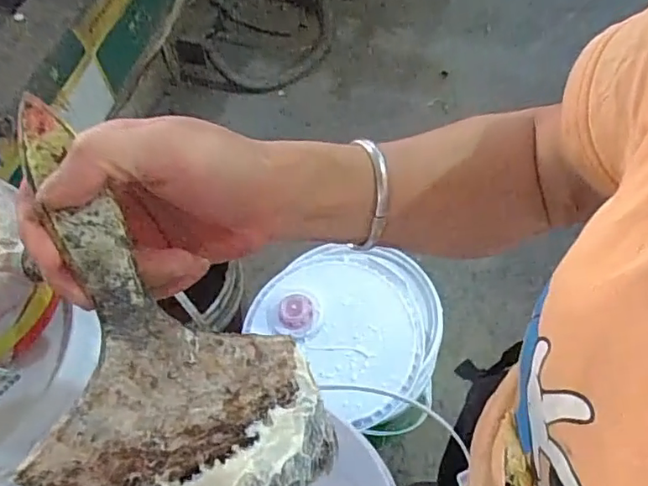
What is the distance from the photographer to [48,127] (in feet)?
0.79

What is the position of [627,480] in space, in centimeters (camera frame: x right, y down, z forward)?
(9.5, 7.4, 16.8)

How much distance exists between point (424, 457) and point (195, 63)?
1244 millimetres

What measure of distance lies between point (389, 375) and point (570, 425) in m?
0.68

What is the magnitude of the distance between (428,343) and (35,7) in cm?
104.9

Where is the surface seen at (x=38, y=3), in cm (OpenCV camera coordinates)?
(-58.7, -48.7, 122.3)

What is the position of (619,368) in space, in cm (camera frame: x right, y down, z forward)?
(9.8, 4.2, 18.2)

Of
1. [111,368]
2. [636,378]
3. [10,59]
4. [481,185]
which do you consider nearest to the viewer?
[636,378]

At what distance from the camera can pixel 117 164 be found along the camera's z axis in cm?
22.9

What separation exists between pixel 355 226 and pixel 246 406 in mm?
123

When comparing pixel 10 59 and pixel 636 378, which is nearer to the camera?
pixel 636 378

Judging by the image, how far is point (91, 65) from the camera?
1.31 m

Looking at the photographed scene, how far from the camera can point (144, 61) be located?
1.55m

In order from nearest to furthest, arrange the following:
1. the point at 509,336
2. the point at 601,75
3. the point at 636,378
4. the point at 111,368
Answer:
the point at 636,378
the point at 111,368
the point at 601,75
the point at 509,336

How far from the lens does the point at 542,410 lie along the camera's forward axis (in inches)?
8.28

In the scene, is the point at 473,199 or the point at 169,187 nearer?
the point at 169,187

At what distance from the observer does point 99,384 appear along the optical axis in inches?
8.86

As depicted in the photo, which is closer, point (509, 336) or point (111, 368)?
point (111, 368)

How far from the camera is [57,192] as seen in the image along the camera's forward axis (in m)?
0.23

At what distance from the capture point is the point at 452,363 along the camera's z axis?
4.319 feet

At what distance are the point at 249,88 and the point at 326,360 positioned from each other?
112.9 centimetres

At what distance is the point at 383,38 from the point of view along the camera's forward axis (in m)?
1.95

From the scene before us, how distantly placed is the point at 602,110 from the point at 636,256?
0.11 metres
